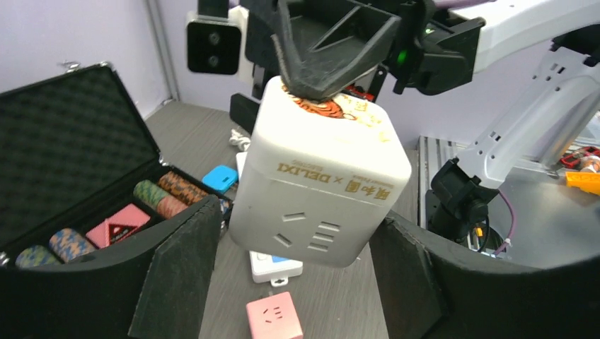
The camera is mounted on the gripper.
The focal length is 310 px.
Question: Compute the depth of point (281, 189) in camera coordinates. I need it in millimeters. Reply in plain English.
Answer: From the lens, point (281, 189) is about 105 millimeters away.

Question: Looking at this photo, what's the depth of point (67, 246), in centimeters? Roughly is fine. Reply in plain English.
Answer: Point (67, 246) appears at a camera distance of 46 centimeters.

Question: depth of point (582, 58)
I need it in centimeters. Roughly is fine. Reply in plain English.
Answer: The camera is separated from point (582, 58) by 36 centimeters.

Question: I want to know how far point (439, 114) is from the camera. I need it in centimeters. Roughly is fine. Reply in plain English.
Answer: Looking through the camera, point (439, 114) is about 75 centimeters away.

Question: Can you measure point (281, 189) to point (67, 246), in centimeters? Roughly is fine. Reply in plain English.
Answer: Point (67, 246) lies at a distance from point (281, 189) of about 51 centimeters.

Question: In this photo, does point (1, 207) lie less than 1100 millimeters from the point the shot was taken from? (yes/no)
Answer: Yes.

